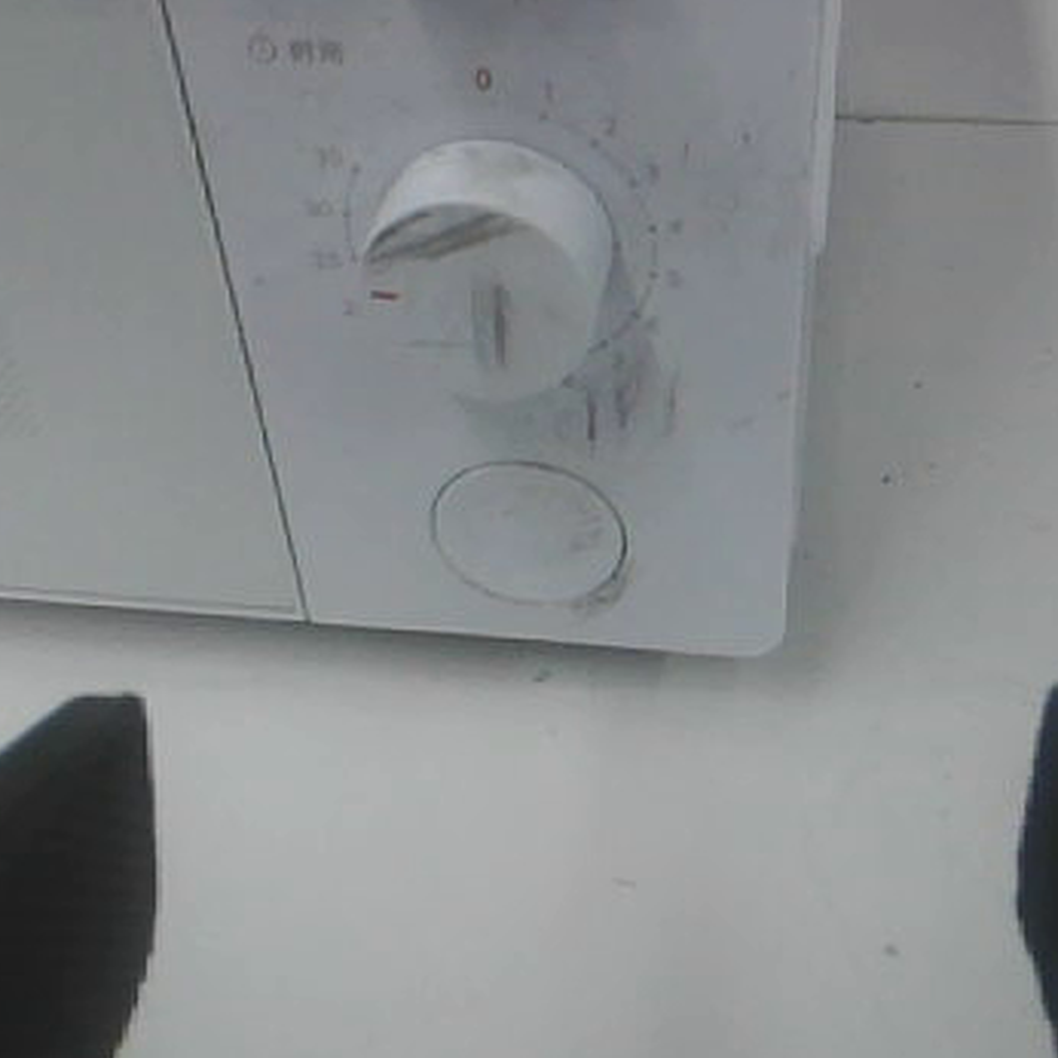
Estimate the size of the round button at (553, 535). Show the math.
Real size ~ 3.5 cm
Opposite edges: (435, 535), (625, 535)
Size in the image = 625 - 435 = 190 px
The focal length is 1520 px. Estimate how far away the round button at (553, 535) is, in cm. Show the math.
Distance from the camera = focal length * real size / size in the image = 1520 * 3.5 / 190 = 28.0 cm
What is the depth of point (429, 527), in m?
0.279
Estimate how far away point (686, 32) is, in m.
0.210
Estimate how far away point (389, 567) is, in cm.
28.7
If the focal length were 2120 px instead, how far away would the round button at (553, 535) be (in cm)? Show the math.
Distance from the camera = focal length * real size / size in the image = 2120 * 3.5 / 190 = 39.1 cm
